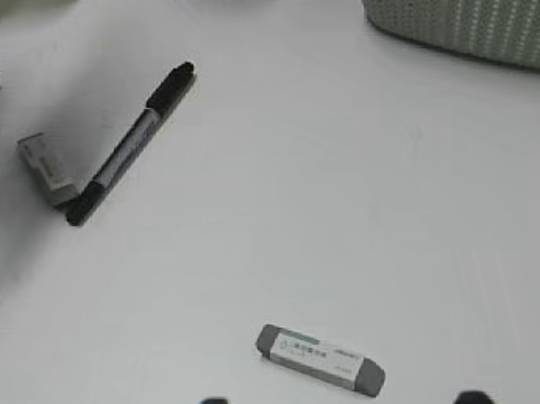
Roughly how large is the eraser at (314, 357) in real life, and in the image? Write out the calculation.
Physical span ≈ 6.4 cm
Opposite edges: (258, 338), (385, 383)
Span in pixels = √((385 - 258)² + (383 - 338)²) = 135 px
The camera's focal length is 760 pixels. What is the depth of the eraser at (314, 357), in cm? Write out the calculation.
Depth = focal length · physical span / span in pixels = 760 · 6.4 / 135 = 36.0 cm
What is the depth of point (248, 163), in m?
0.436
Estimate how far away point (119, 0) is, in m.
0.512
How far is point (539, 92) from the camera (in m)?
0.478
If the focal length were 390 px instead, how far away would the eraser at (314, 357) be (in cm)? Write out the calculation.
Depth = focal length · physical span / span in pixels = 390 · 6.4 / 135 = 18.5 cm
